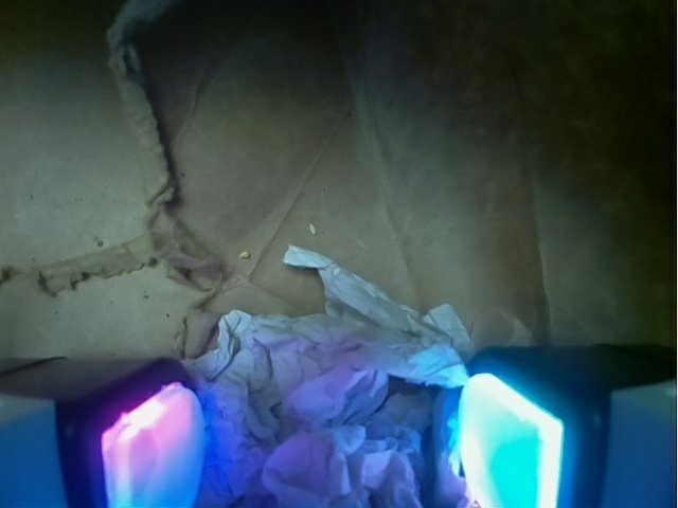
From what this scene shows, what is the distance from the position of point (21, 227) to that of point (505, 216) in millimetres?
103

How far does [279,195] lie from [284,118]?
0.018 metres

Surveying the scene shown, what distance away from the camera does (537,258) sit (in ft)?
0.249

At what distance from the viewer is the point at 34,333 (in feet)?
0.211

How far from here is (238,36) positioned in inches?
2.87

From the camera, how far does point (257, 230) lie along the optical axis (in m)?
0.077

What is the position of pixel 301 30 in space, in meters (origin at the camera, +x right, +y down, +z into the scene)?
(-0.005, -0.054, 0.079)

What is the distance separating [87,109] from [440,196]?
0.082 meters

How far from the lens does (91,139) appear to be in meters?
0.070

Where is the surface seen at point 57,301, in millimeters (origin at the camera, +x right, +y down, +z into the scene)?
(-52, 8, 66)

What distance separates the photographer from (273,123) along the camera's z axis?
7.8 centimetres

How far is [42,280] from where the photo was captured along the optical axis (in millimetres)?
66

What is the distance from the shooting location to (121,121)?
0.237 feet

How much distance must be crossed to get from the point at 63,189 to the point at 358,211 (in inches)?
2.52

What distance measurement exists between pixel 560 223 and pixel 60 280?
0.342 feet

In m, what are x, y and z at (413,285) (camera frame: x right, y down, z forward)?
(0.023, 0.007, 0.088)

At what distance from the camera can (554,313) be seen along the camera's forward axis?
75 mm

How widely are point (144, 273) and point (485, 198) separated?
0.078 m
